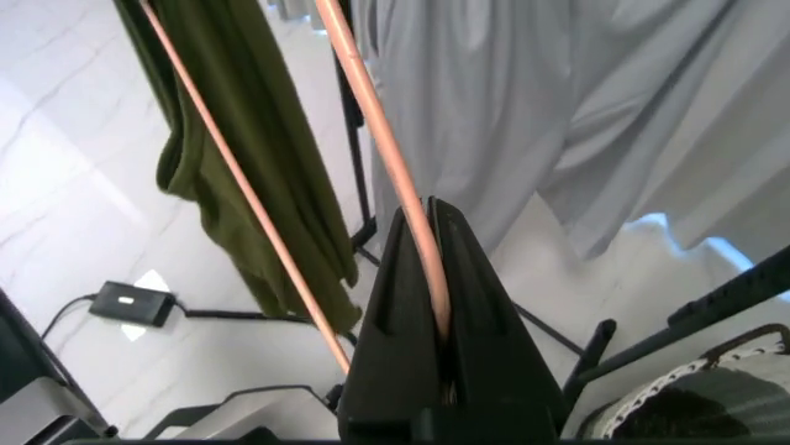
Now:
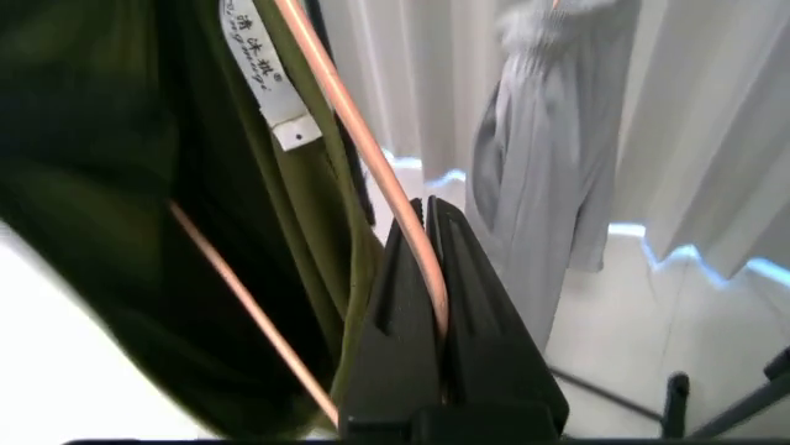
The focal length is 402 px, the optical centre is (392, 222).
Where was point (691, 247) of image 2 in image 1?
[662, 216]
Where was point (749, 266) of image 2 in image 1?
[708, 243]
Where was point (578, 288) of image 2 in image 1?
[546, 230]
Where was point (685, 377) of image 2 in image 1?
[614, 324]
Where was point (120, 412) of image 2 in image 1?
[105, 254]
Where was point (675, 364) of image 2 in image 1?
[610, 311]
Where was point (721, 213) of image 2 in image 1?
[698, 187]
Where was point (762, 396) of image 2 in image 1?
[661, 337]
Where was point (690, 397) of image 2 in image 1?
[612, 340]
